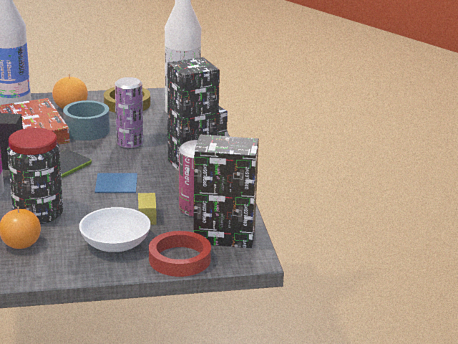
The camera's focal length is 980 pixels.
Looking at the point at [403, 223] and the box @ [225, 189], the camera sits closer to the box @ [225, 189].
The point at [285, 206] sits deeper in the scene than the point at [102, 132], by 3.4 feet.
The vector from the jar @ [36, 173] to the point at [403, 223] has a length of 5.1 feet.
